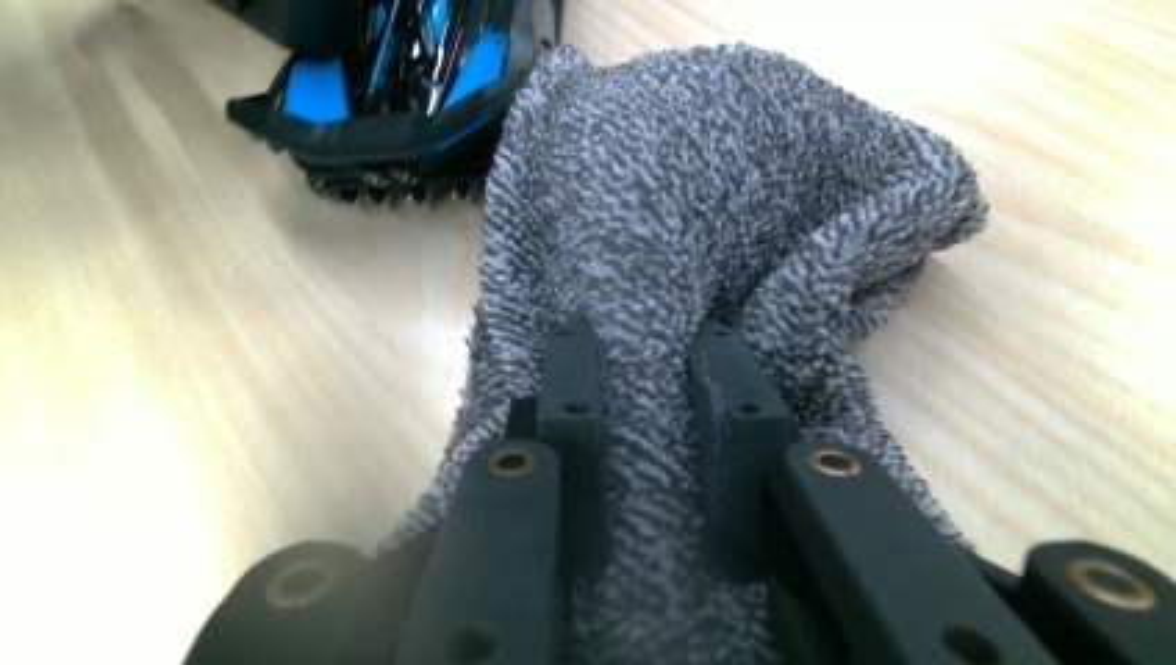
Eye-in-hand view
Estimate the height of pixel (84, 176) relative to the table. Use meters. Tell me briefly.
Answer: Its height is 0.000 metres.
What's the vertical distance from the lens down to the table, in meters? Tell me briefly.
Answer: It's 0.116 metres up.
